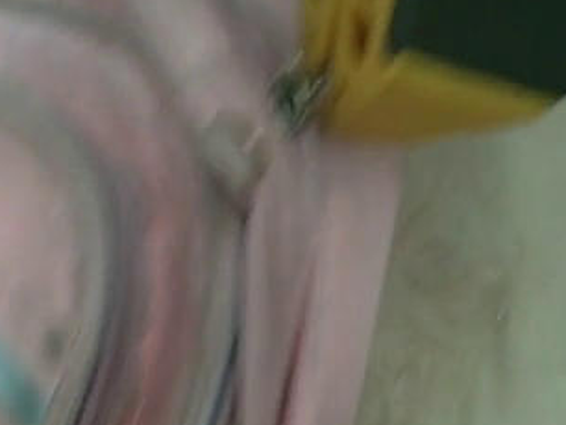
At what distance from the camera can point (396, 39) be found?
0.116m

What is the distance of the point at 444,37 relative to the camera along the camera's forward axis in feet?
0.378

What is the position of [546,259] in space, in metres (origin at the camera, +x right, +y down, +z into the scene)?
(0.079, 0.014, 0.227)

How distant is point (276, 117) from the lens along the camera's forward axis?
153 mm

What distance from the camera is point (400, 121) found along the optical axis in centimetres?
13.8

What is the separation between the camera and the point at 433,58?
0.387ft

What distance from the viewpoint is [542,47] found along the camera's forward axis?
0.399ft

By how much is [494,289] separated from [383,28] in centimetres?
13.2

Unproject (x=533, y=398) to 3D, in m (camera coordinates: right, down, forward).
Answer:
(0.072, 0.054, 0.214)

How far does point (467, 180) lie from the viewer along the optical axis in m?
0.245

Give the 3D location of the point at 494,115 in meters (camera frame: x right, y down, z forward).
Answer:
(0.037, -0.017, 0.131)

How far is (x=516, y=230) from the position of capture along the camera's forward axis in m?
0.233

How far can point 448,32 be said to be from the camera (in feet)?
0.376
